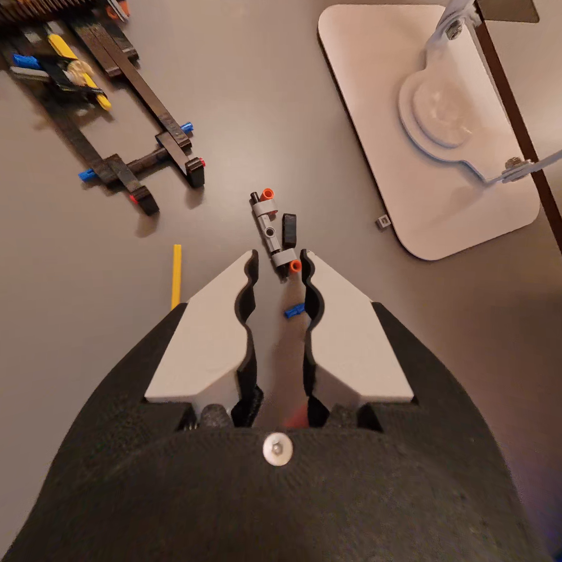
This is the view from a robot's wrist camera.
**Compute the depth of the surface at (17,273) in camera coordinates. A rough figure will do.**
13 centimeters

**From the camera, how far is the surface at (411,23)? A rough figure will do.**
22 centimeters

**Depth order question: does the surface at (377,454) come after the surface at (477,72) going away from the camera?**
no

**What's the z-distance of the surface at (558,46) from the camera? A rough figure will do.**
29 centimeters

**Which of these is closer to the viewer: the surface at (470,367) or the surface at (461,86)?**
the surface at (470,367)

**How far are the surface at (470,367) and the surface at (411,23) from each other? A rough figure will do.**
30 centimeters

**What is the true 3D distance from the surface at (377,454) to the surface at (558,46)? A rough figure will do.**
49 centimeters

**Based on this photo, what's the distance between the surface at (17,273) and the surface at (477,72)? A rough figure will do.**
39 centimeters

